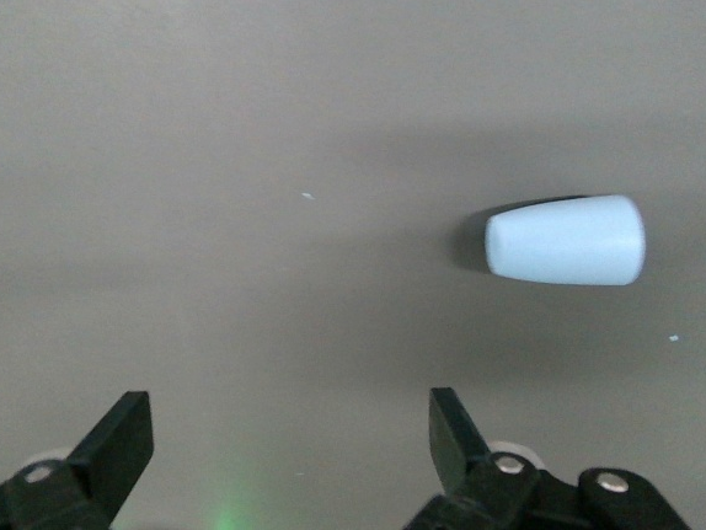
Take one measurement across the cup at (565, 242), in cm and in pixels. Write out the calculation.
Physical size ~ 7.0 cm
Endpoints: (565, 201), (565, 283)
Size in pixels = 283 - 201 = 82 px
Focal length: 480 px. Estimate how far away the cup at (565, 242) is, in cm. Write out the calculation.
Depth = focal length * physical size / size in pixels = 480 * 7.0 / 82 = 41.0 cm
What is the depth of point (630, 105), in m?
0.401
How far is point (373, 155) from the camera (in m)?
0.420
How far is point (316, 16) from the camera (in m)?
0.375
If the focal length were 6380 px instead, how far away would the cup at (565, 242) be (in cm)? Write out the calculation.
Depth = focal length * physical size / size in pixels = 6380 * 7.0 / 82 = 544.6 cm
